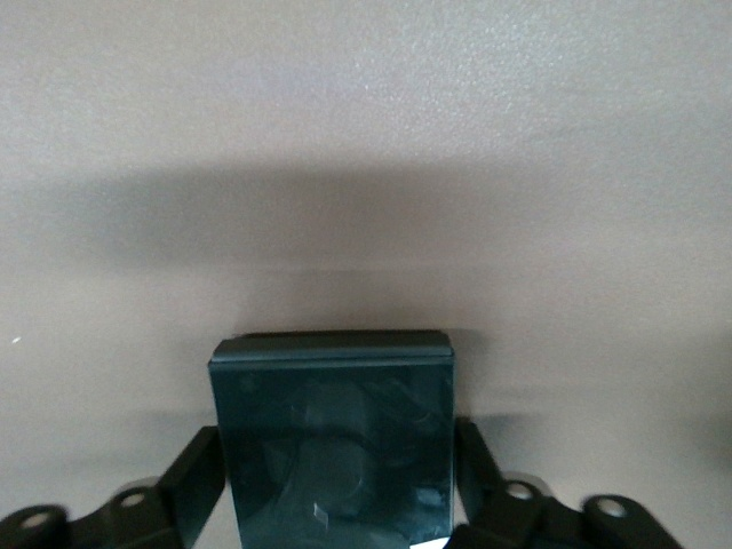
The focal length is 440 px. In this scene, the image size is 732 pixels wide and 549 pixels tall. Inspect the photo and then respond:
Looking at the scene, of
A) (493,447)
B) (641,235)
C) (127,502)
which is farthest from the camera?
(493,447)

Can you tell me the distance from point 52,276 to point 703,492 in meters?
0.230

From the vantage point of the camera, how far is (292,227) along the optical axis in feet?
0.433

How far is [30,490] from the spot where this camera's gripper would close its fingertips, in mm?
119

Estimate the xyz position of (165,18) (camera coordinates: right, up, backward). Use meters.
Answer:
(-0.054, 0.069, -0.117)

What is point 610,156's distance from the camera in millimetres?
122

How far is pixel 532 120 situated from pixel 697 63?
0.142ft

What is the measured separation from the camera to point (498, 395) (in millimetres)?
145

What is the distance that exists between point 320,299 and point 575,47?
0.325ft

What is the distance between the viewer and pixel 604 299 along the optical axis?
0.134m

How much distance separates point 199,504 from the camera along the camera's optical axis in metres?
0.128

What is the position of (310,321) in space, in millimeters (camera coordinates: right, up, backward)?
(-18, -14, -141)

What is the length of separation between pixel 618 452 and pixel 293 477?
0.109 m

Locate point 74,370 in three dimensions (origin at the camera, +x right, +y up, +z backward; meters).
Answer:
(-0.100, -0.032, -0.150)

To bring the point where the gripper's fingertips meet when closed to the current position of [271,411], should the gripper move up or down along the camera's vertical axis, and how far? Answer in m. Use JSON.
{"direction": "up", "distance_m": 0.020}

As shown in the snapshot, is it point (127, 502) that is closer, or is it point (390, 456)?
point (127, 502)

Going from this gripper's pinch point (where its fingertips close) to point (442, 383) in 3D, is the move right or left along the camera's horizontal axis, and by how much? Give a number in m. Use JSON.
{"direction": "right", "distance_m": 0.032}

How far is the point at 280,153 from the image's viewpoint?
0.126 meters

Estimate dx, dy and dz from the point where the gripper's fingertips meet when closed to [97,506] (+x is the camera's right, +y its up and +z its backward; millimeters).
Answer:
(-92, -28, -3)

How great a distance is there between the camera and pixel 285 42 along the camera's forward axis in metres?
0.118

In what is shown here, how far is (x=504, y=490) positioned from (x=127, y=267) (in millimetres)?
126

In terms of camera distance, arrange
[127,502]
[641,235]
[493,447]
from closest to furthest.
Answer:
[127,502], [641,235], [493,447]

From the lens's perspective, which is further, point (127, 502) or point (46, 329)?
point (46, 329)

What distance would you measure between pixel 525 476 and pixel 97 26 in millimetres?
190

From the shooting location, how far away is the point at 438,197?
5.02 inches

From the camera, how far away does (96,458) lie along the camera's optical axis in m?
0.160

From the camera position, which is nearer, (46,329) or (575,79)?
(575,79)
